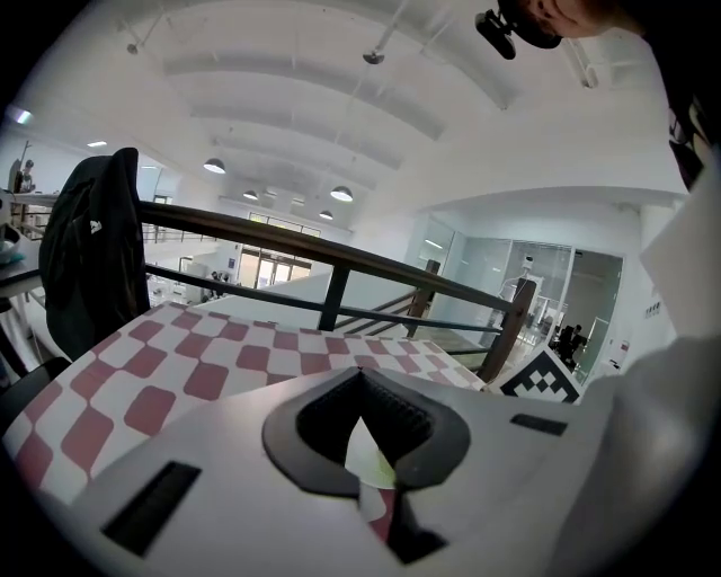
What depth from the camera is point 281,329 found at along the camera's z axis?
1.504 ft

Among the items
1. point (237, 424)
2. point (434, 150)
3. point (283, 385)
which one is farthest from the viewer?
point (434, 150)

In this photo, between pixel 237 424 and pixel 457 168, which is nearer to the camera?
pixel 237 424

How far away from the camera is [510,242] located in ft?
9.02

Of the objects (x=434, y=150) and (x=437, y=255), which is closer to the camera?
(x=434, y=150)

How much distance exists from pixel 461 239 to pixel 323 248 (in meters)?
4.38

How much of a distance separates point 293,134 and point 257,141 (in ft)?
3.98

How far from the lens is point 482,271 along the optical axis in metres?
3.39

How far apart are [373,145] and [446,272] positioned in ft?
11.46

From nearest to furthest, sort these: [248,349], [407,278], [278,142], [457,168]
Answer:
[248,349] < [407,278] < [457,168] < [278,142]

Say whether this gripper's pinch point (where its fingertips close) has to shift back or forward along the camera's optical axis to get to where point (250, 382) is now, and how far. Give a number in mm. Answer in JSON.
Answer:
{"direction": "forward", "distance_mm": 139}

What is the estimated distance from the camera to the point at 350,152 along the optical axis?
141.00 inches

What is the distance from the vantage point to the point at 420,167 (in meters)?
2.91

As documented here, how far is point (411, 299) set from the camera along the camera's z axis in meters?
2.39

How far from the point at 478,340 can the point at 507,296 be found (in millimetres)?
1099

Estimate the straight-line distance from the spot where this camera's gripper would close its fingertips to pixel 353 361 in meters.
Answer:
0.34

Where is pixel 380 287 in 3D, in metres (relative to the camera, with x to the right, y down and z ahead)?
(0.276, 0.026, 2.196)

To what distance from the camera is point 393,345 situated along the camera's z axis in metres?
0.56

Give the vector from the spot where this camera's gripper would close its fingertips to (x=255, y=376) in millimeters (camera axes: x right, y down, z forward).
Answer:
(-201, 116, 155)

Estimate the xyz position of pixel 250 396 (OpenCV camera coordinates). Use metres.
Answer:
(-0.048, 0.049, 0.060)

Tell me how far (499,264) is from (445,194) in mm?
2058

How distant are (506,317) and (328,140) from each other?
4.68 meters

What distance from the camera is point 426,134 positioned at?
7.930ft

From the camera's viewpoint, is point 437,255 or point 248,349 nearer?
point 248,349

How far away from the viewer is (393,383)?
0.08m

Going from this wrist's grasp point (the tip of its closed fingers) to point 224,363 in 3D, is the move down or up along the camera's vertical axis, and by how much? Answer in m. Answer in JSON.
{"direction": "down", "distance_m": 0.098}

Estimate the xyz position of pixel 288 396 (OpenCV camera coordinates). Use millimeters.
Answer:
(-31, 49, 65)
